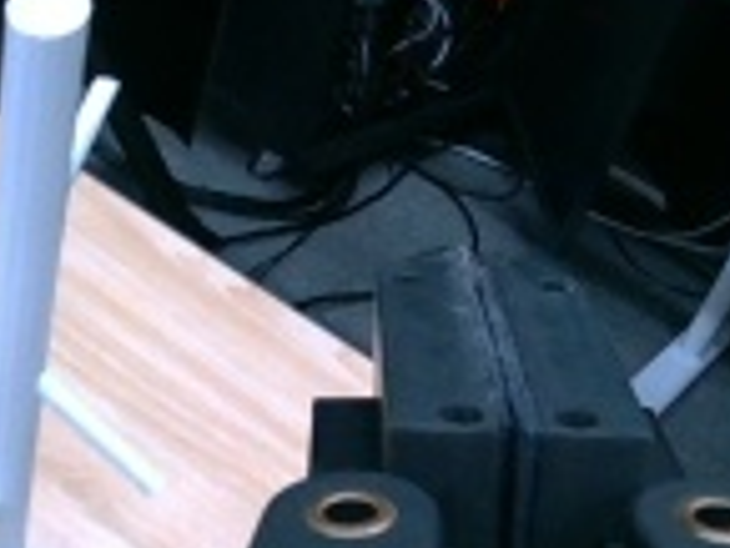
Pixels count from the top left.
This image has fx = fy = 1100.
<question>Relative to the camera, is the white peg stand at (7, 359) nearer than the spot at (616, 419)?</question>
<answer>no</answer>
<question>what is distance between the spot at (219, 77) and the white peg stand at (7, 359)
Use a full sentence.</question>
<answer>Measured in 3D, the distance from the spot at (219, 77) to the white peg stand at (7, 359) is 148.3 centimeters.</answer>
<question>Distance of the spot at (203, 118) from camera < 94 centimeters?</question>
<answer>no</answer>
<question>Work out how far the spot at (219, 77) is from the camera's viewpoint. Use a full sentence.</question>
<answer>The spot at (219, 77) appears at a camera distance of 176.6 centimeters.</answer>
